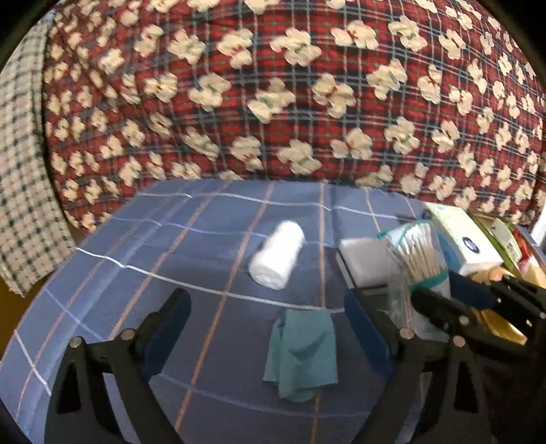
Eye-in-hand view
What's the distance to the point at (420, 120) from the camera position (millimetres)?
around 256 millimetres
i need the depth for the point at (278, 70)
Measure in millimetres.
around 252 millimetres
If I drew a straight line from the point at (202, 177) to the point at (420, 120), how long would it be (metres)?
around 0.463 metres
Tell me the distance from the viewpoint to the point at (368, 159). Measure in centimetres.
around 33.1 centimetres
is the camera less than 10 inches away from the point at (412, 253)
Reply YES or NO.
YES
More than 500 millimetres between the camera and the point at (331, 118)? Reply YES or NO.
NO
